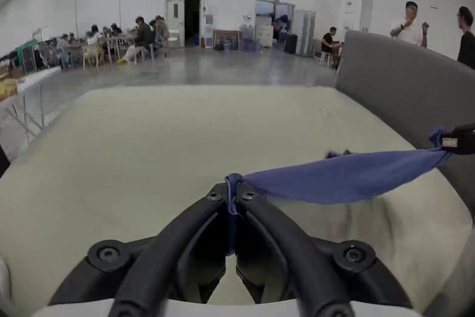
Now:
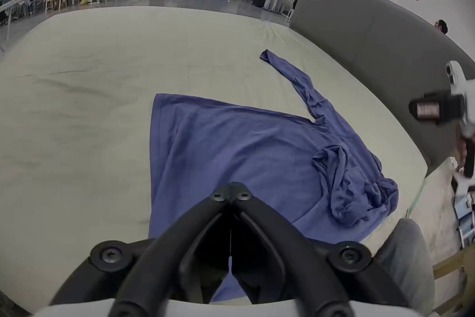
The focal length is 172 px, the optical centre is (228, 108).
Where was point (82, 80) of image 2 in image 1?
[145, 224]
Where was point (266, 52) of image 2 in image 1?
[332, 155]
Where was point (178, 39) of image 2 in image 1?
[237, 150]
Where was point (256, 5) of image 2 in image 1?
[288, 51]
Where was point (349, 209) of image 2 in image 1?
out of view
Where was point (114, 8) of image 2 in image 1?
[155, 89]
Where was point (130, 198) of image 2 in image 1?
out of view
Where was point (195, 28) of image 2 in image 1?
[250, 125]
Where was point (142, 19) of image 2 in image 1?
[189, 112]
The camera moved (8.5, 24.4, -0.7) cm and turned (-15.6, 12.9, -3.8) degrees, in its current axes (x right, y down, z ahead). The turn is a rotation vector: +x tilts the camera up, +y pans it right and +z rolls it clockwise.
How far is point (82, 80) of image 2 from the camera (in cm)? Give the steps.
In image 1: (145, 224)
Lens distortion: too large to triangulate
Depth by eye ≈ 33.5 cm
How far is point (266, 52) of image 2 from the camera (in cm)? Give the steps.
In image 1: (332, 155)
Lens distortion: too large to triangulate
Depth by eye ≈ 63.7 cm
